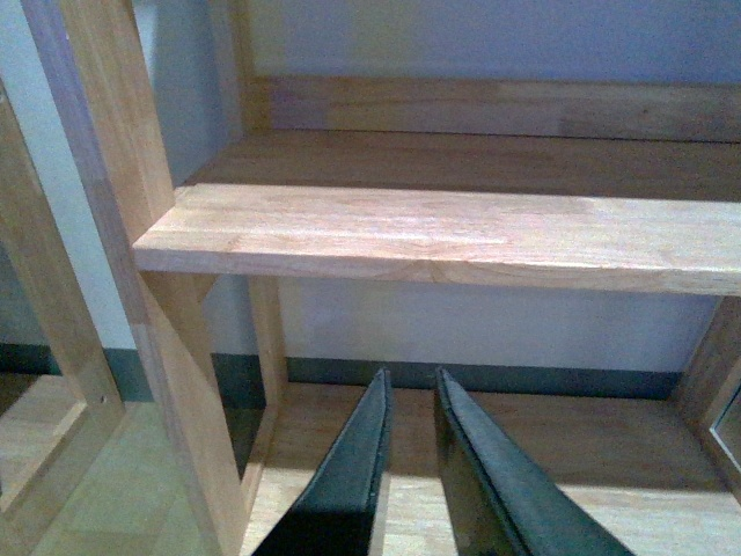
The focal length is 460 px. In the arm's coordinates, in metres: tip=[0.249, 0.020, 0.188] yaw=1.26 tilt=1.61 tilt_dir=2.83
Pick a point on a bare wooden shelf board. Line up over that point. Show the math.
Bare wooden shelf board: at (463, 238)
Going straight down, the gripper lands at: (401, 551)
Offset right in the picture ≈ 0.048 m
Offset up in the picture ≈ 0.193 m
Picture right, in the arm's axes = (cos(yaw), sin(yaw)) = (cos(1.26), sin(1.26)) = (0.306, 0.952)
Picture up, in the arm's axes = (-sin(yaw), cos(yaw)) = (-0.952, 0.306)
Move = offset right × picture right + offset up × picture up = 0.048 × (0.306, 0.952) + 0.193 × (-0.952, 0.306) = (-0.169, 0.105) m
New position = tip + move = (0.249, 0.020) + (-0.169, 0.105) = (0.080, 0.125) m
Distance to move = √((-0.169)² + 0.105²) = 0.199 m
Already lined up (within 0.02 m)? 0.199 ≥ 0.02, so no
